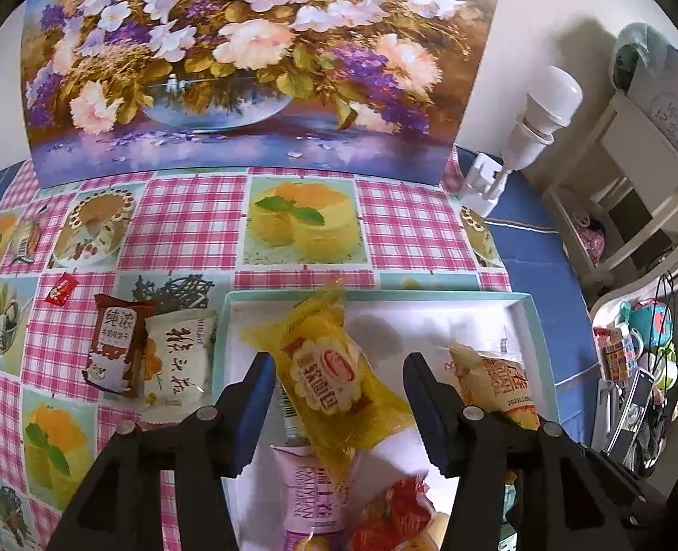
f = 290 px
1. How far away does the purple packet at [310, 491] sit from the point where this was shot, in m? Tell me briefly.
That's 0.133 m.
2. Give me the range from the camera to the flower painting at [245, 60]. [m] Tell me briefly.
0.212 m or so.
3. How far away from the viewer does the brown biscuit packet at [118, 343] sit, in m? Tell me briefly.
Looks like 0.164 m.
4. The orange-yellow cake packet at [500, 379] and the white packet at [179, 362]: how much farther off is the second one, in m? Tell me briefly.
Approximately 0.035 m.
